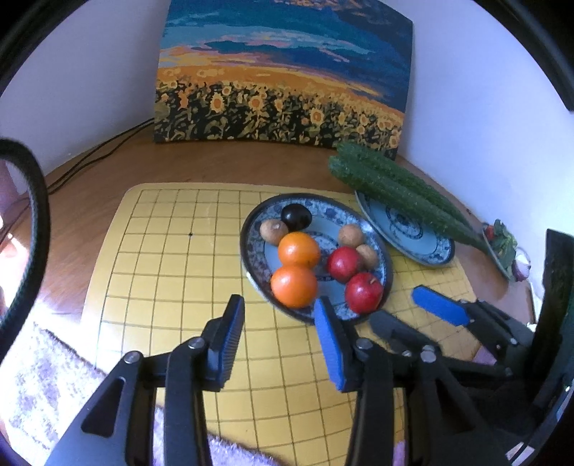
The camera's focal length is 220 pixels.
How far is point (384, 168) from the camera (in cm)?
26.8
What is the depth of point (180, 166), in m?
0.264
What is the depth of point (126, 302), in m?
0.141
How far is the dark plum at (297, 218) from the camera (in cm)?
20.5
